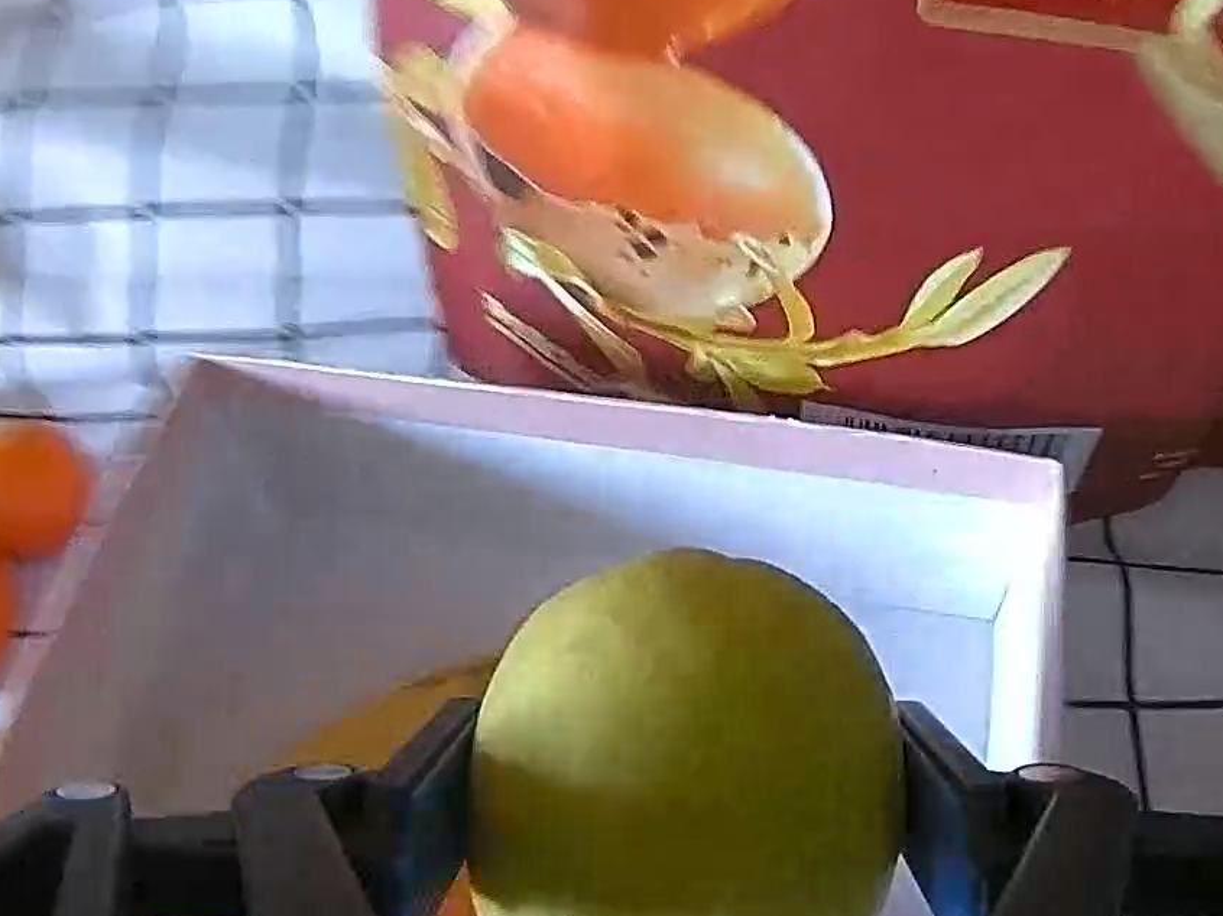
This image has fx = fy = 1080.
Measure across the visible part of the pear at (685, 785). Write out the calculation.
Actual size ≈ 4.7 cm
Endpoints: (464, 785), (904, 785)
Size in the image = 904 − 464 = 440 px
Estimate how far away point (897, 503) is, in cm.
20.7
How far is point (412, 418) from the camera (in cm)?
22.5
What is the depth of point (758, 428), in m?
0.218
